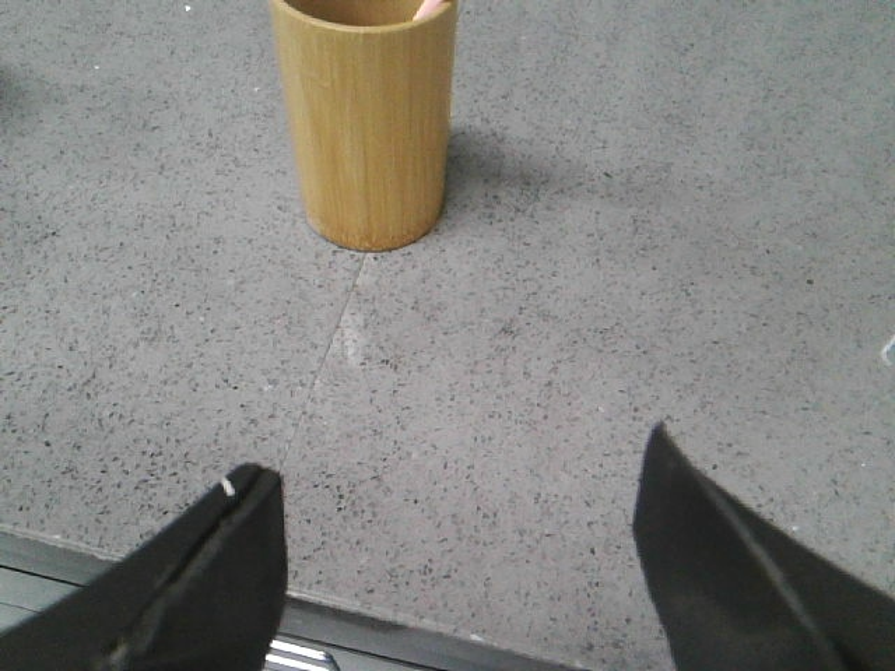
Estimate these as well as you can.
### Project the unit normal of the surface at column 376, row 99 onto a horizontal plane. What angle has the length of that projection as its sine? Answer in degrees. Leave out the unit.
90

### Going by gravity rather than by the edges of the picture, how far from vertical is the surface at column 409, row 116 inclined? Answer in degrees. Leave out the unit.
1

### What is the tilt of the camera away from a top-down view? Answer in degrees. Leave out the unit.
35

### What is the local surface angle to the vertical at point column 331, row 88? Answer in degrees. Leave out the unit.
0

